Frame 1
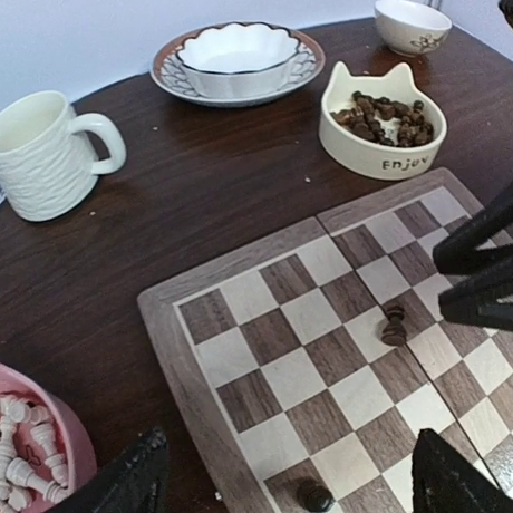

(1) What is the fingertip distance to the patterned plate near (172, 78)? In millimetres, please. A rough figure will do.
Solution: 399
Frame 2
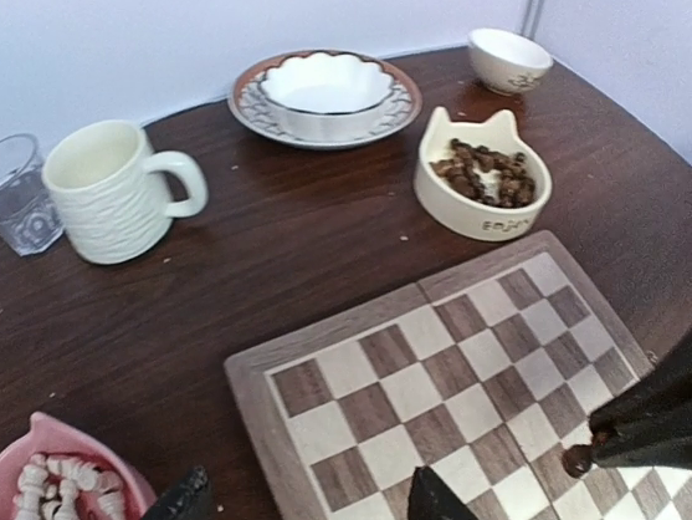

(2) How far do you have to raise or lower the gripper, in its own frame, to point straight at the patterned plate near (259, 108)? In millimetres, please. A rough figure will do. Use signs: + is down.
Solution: -71
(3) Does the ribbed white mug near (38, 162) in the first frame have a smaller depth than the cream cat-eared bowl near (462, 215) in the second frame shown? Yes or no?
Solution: Yes.
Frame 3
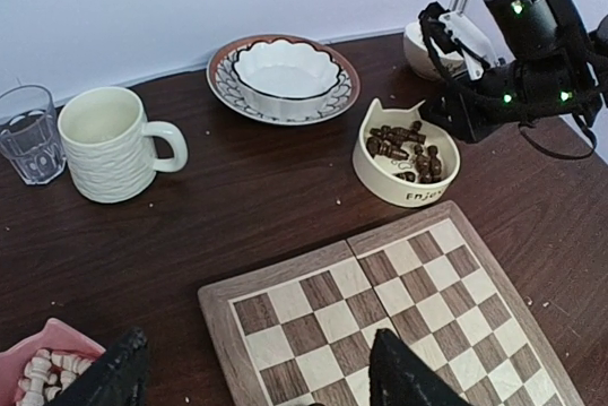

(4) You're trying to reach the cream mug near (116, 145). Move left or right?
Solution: left
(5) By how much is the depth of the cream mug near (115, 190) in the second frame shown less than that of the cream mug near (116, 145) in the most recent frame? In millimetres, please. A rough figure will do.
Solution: 55
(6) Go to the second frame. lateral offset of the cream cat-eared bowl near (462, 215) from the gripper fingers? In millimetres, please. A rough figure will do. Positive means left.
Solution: -128
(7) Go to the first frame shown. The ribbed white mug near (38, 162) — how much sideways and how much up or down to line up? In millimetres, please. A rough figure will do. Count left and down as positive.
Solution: 208, -52
